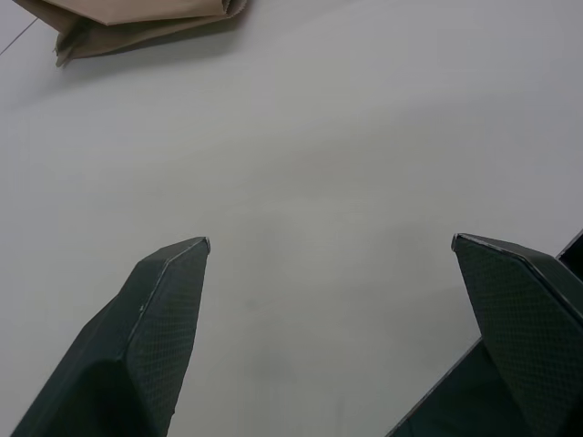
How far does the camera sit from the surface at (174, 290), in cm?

Approx. 7.3 centimeters.

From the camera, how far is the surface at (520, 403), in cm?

Approx. 7.0 centimeters.

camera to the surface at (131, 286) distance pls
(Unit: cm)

Approx. 6.6 centimeters.

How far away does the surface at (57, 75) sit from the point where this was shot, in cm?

Approx. 26.0 centimeters.

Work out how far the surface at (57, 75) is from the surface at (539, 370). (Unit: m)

Approx. 0.320 meters.

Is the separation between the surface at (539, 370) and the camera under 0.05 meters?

No.

